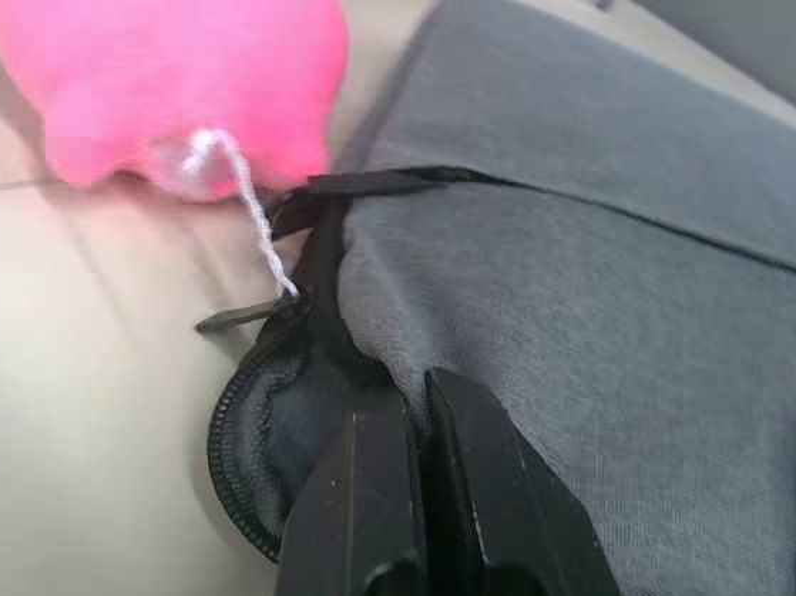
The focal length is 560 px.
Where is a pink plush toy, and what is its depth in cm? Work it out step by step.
Location: (188, 93)
Opposite edges: (30, 100), (333, 100)
Size in pixels = 333 - 30 = 303 px
Real size ≈ 8.1 cm
Distance = focal length · real size / size in pixels = 560 · 8.1 / 303 = 15.0 cm
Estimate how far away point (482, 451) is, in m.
0.069
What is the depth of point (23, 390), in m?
0.112
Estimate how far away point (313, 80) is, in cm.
15.8
